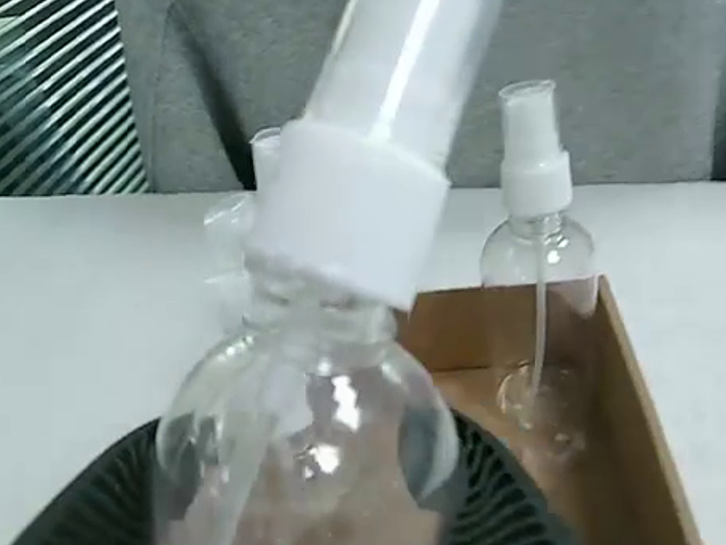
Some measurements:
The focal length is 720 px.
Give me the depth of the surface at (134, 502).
About 99mm from the camera.

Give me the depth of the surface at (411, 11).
About 93mm from the camera.

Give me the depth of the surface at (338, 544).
About 98mm from the camera.

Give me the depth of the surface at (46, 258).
About 531mm from the camera.

